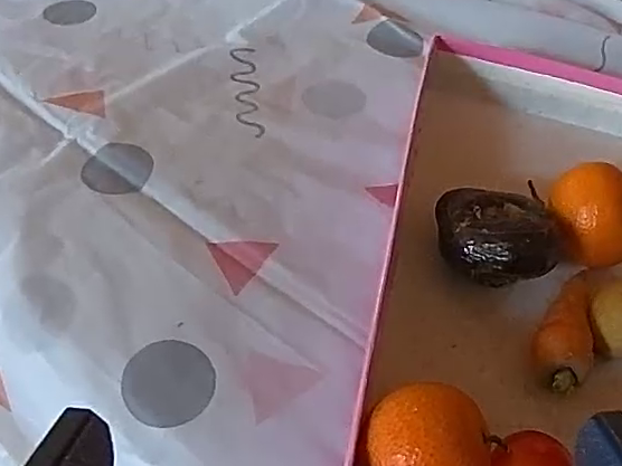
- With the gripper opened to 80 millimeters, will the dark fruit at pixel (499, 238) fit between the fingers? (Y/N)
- Y
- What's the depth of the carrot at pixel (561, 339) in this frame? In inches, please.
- About 9 inches from the camera.
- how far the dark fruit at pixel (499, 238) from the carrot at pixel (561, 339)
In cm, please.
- About 4 centimeters, straight-line.
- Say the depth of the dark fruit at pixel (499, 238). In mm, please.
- 230 millimeters or so.
